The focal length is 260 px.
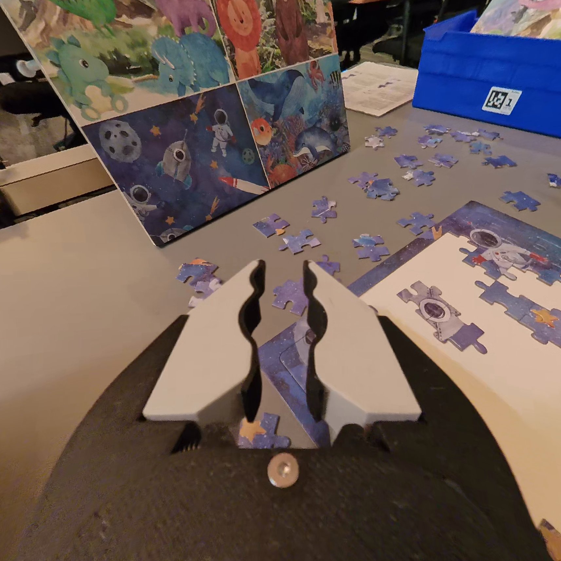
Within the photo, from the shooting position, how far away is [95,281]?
25.3cm

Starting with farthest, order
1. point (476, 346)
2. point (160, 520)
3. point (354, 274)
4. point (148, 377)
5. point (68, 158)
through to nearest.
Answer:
point (68, 158) > point (354, 274) > point (476, 346) > point (148, 377) > point (160, 520)

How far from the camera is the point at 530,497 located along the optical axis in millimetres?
131

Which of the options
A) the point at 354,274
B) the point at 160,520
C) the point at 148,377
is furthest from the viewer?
the point at 354,274

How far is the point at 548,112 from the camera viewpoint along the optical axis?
0.370m

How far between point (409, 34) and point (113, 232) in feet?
7.913

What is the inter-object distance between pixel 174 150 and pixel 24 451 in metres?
0.255

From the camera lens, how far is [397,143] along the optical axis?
398mm

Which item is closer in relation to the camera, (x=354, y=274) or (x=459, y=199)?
(x=354, y=274)

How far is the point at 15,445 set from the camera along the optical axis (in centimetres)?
16.6

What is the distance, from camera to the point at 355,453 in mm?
51

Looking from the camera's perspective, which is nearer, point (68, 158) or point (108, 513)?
point (108, 513)

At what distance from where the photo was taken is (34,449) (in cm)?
16.4

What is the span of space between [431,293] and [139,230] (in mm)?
301

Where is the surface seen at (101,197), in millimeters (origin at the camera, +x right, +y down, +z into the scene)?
(-226, -105, 347)

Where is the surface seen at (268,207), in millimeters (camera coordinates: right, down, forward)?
(-13, -84, 313)

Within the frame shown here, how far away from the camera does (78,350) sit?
207mm

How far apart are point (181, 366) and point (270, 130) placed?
307 mm

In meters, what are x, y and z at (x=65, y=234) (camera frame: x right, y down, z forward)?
(-0.236, -0.050, 0.302)

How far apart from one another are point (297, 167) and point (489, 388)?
0.991ft

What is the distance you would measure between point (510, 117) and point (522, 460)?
1.595ft

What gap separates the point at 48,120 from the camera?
8.098ft

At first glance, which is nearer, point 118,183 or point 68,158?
point 118,183
